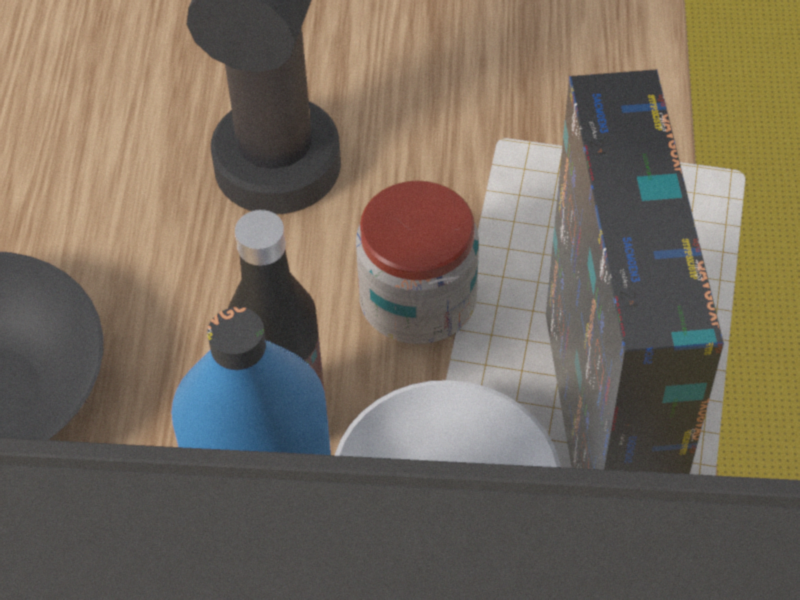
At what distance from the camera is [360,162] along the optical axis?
1345mm

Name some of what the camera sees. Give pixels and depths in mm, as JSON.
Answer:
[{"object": "jar", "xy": [417, 262], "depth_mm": 1167}]

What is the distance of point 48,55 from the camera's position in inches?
55.89

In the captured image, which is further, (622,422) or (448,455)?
(448,455)

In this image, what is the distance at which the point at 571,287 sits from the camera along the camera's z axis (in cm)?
110.3

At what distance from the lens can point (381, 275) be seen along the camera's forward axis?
3.880 feet

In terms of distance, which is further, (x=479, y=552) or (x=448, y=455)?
(x=448, y=455)

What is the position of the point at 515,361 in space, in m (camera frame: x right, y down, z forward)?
(0.086, 0.046, 1.231)

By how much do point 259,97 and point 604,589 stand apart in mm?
611

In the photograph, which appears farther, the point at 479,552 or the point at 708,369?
the point at 708,369

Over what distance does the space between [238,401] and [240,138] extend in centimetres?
43.3

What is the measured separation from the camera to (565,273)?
44.35 inches

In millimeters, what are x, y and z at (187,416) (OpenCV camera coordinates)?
(-118, 65, 919)

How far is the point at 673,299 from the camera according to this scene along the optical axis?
3.073ft

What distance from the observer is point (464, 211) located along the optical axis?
1193 mm

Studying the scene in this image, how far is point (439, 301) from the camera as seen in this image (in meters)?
1.19

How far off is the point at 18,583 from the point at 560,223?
0.50 meters

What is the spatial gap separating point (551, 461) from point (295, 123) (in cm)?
33.4
